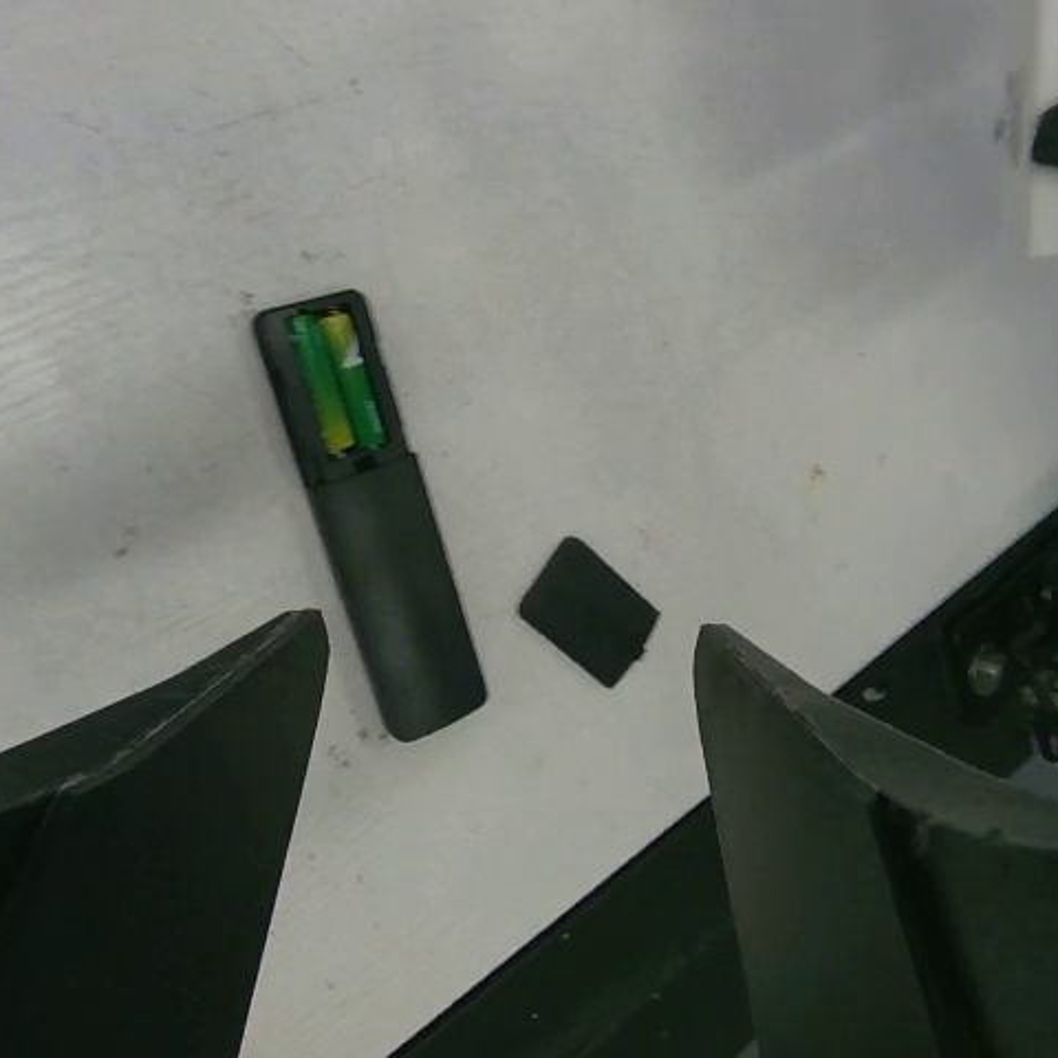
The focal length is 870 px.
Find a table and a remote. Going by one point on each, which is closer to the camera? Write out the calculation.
Table: pixel (499, 882), depth ≈ 33.9 cm
Remote: pixel (380, 580), depth ≈ 28.6 cm
Compare the depths: 28.6 < 33.9
Closer to the camera: remote
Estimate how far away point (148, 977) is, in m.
0.086
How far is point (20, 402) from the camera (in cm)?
23.8
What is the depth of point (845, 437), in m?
0.407
